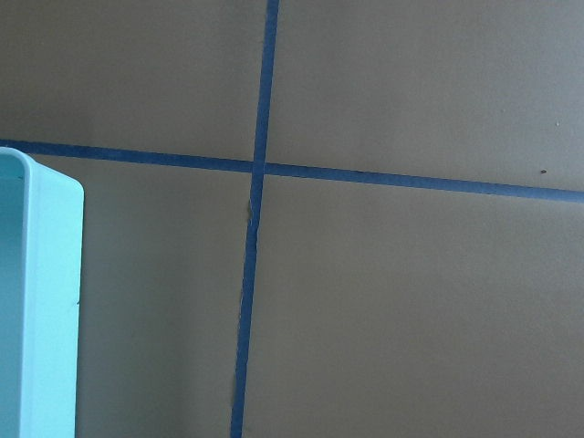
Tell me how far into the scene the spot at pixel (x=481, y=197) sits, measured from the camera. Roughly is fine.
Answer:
379 millimeters
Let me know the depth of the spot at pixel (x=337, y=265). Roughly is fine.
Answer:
368 millimeters
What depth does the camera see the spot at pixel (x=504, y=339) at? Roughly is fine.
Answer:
381 millimeters
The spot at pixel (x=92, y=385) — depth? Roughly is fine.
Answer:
351 millimeters
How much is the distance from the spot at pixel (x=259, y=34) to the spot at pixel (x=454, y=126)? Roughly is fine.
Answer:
190 millimeters
